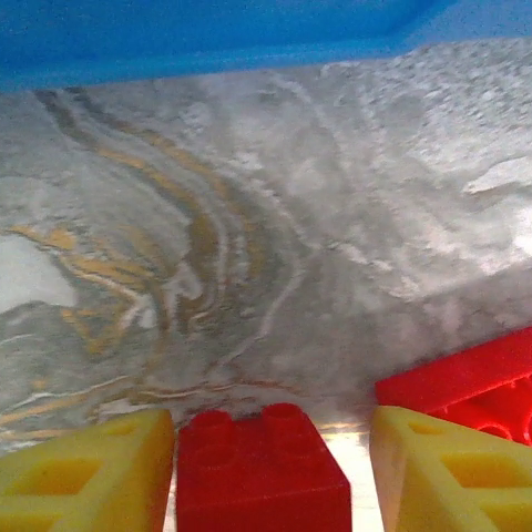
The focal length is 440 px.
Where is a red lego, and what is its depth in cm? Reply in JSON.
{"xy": [262, 473], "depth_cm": 7.9}
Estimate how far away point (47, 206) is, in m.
0.094
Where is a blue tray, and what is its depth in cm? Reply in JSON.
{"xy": [3, 44], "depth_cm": 6.0}
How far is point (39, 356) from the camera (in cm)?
9.7
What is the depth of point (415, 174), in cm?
10.8
